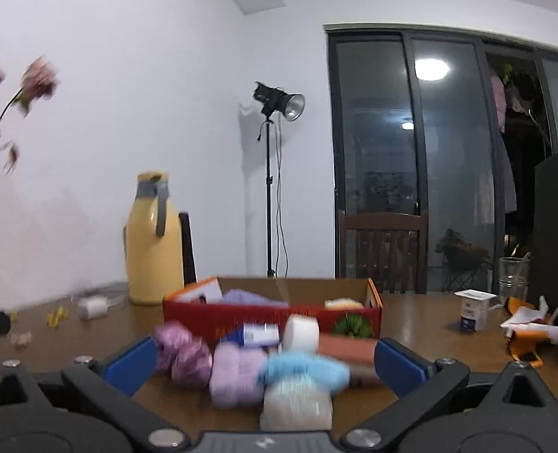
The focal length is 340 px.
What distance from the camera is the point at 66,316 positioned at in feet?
1.95

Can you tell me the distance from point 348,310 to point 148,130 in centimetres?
111.2

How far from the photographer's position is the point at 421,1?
1933mm

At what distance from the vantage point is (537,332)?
1.204ft

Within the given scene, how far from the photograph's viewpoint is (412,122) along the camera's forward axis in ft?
6.96

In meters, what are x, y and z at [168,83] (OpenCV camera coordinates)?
(-0.480, -0.646, 1.339)

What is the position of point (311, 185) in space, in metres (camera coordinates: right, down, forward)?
(0.209, -0.265, 2.172)

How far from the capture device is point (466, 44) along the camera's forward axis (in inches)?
76.87

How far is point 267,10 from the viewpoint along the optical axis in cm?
222.9

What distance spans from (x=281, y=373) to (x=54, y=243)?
800 millimetres

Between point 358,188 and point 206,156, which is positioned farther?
point 358,188

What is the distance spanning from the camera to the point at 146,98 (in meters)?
1.20

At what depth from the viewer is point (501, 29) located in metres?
1.78

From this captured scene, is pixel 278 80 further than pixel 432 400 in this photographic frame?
Yes

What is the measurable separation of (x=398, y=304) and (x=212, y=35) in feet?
5.94

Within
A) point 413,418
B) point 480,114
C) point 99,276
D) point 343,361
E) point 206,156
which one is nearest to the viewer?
point 413,418

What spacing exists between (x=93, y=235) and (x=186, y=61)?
3.343 feet

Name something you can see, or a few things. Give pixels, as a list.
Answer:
- yellow-white plush (345,304)
- red cardboard box (272,319)
- glass (514,274)
